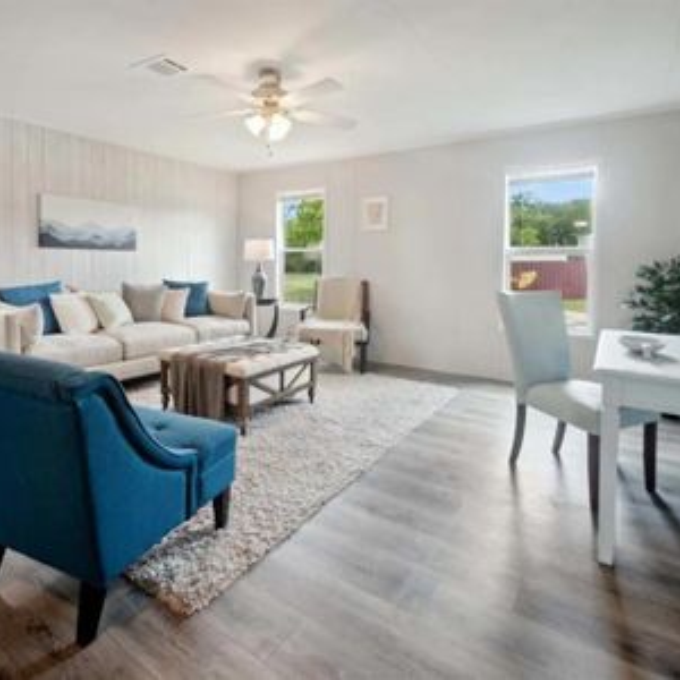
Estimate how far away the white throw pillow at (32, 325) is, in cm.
357.1
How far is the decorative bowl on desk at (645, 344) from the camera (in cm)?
222.9
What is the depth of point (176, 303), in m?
5.254
